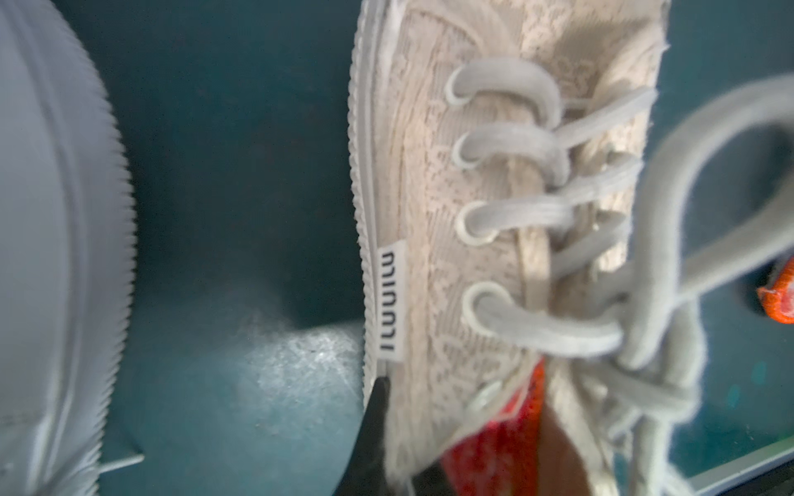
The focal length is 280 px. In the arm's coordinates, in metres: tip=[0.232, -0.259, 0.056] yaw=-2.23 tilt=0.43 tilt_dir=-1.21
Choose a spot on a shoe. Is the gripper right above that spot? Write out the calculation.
Shoe: at (503, 95)
Where the gripper would land: (373, 339)
Error right in the picture ≈ 0.030 m
Error up in the picture ≈ 0.092 m
Picture right, in the arm's axes = (cos(yaw), sin(yaw)) = (cos(-2.23), sin(-2.23)) = (-0.612, -0.790)
Picture up, in the arm's axes = (-sin(yaw), cos(yaw)) = (0.790, -0.612)
Move = error right × picture right + error up × picture up = 0.030 × (-0.612, -0.790) + 0.092 × (0.790, -0.612) = (0.054, -0.080) m
Target = tip + move = (0.232, -0.259) + (0.054, -0.080) = (0.286, -0.339) m
Distance to move = √(0.054² + (-0.080)²) = 0.097 m
Lined up (within 0.02 m)? 0.097 ≥ 0.02, so no
